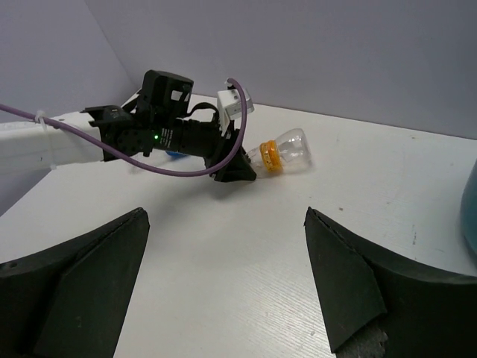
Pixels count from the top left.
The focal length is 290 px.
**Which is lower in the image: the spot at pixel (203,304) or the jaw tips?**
The spot at pixel (203,304).

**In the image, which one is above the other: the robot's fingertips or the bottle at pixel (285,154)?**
The bottle at pixel (285,154).

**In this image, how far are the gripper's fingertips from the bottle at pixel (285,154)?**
Roughly 404 mm.

